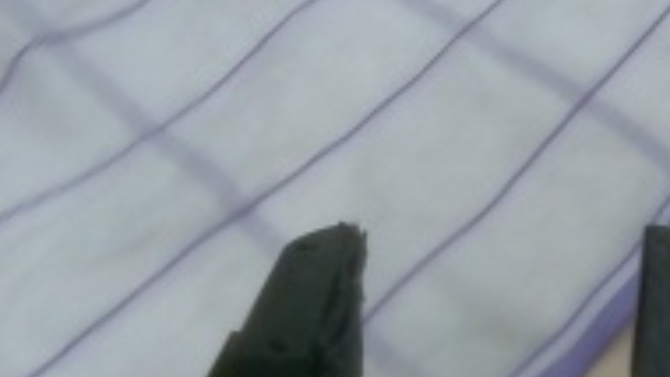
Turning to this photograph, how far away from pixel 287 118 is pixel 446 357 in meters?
0.09

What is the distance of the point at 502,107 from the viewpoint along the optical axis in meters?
0.22

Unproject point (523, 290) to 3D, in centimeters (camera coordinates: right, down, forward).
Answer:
(4.7, 2.5, 18.4)

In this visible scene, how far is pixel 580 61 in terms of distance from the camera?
224 millimetres

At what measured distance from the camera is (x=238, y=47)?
24.0 cm

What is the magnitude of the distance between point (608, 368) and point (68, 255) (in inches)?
5.39

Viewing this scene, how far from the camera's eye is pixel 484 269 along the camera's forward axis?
7.42 inches

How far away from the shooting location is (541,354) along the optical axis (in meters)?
0.17

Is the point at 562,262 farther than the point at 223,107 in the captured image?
No

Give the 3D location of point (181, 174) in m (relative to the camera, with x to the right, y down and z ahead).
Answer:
(-0.040, -0.003, 0.214)

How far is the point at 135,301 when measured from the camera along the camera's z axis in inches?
7.63

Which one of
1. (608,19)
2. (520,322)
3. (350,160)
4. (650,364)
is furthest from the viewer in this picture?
(608,19)

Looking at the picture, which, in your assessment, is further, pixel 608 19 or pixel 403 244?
pixel 608 19

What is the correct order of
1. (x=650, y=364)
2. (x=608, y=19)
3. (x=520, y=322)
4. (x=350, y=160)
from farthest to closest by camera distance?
1. (x=608, y=19)
2. (x=350, y=160)
3. (x=520, y=322)
4. (x=650, y=364)

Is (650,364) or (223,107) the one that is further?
(223,107)

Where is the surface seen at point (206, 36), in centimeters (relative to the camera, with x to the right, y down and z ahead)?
(-3.8, -4.6, 24.3)

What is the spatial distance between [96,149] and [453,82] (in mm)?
102

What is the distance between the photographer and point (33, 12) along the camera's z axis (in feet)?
0.84

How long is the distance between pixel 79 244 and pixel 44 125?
0.143 ft

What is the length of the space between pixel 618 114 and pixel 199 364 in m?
0.13

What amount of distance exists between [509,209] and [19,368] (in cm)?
12.6

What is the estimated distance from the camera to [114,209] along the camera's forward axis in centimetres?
21.0

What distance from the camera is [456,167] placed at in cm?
20.7
